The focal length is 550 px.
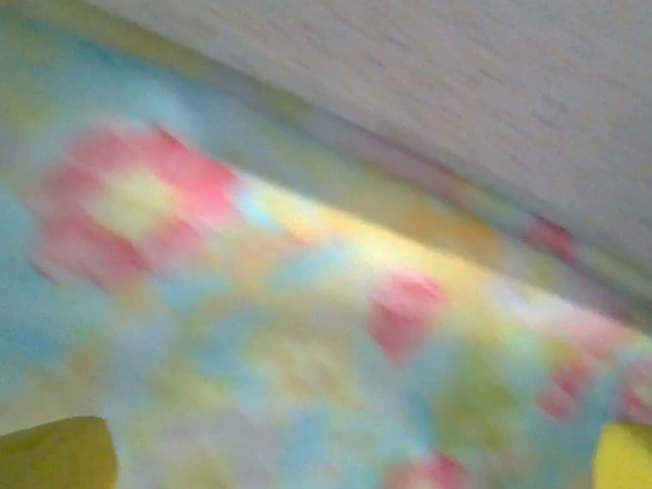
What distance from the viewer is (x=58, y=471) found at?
0.080m

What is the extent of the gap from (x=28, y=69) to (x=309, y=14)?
7.8 cm

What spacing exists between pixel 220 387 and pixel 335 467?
0.206 ft

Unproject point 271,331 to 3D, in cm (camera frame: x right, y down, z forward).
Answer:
(-1.8, 2.9, 18.2)

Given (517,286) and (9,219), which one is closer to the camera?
(9,219)

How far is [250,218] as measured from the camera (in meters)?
0.169

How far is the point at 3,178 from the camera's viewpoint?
135 millimetres

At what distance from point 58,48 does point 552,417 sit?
0.858 feet

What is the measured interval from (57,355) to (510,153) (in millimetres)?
174

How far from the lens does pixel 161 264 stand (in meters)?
0.159

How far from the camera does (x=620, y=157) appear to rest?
254 mm

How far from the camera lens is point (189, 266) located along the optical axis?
0.535 ft

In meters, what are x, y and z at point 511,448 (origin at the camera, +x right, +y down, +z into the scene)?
(0.090, 0.099, 0.261)

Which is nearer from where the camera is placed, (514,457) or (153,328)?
(153,328)

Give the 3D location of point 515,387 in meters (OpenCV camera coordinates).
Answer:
(0.088, 0.067, 0.252)

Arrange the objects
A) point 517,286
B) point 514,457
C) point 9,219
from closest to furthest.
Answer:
1. point 9,219
2. point 517,286
3. point 514,457

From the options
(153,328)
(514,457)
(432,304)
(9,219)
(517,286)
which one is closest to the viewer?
(9,219)

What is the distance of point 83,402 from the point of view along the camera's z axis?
0.157 metres

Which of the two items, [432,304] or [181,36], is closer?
[181,36]

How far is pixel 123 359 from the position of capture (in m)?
0.159

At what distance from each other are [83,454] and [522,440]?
23.2 cm

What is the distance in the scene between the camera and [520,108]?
8.45 inches

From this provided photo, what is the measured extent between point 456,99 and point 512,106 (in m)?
0.030
